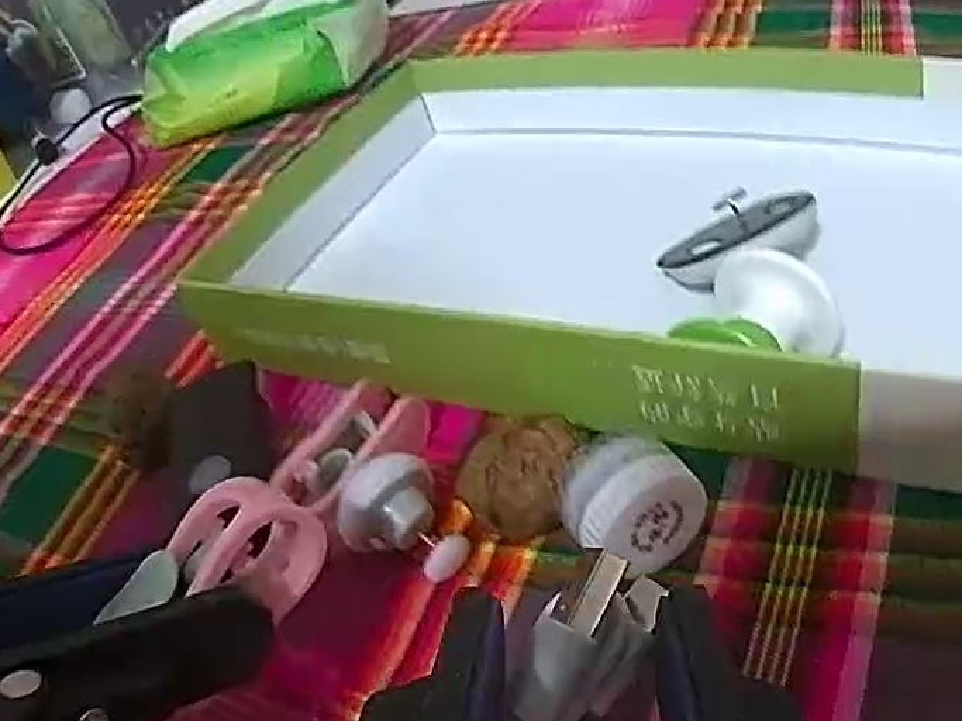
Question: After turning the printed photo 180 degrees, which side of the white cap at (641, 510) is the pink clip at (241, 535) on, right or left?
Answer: right

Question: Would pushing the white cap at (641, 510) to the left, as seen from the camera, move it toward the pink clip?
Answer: yes

